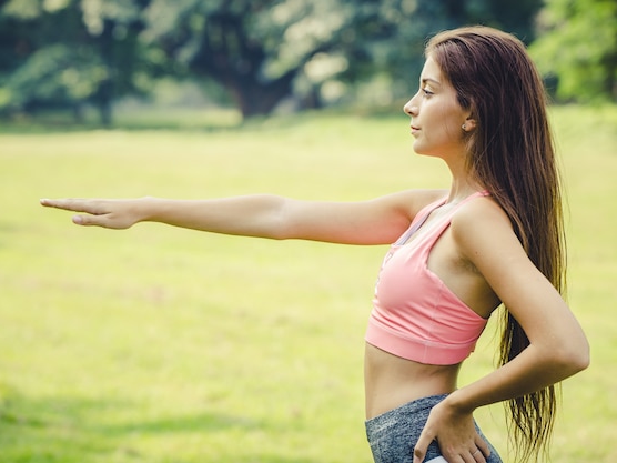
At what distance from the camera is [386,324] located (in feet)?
5.93

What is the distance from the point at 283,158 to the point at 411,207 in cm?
1844

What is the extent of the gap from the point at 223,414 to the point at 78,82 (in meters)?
32.3

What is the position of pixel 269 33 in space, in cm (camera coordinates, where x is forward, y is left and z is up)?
(3147, 152, 763)

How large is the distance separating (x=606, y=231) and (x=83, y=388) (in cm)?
814

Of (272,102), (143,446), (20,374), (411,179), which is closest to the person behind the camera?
(143,446)

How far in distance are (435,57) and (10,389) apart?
4.19 meters

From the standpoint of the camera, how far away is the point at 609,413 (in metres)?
4.92

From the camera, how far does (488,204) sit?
1.67 metres

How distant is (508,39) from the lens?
1736mm

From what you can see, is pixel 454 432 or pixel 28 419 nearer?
pixel 454 432

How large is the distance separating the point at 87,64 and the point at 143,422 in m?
33.0

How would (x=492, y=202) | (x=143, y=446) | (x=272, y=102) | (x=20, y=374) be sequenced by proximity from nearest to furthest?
(x=492, y=202) → (x=143, y=446) → (x=20, y=374) → (x=272, y=102)

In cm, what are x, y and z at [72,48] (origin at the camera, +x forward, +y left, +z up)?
(3633, 1052, 817)

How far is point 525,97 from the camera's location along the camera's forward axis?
1.71 metres

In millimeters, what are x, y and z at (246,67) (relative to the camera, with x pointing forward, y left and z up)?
(38215, 2889, 7705)

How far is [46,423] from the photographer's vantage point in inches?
181

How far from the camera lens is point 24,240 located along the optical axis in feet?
34.1

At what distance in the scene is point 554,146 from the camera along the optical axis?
1.80 m

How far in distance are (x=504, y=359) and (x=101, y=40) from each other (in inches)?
1490

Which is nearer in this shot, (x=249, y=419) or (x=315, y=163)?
(x=249, y=419)

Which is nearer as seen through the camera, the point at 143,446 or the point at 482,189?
the point at 482,189

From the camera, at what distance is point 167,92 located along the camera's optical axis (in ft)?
240
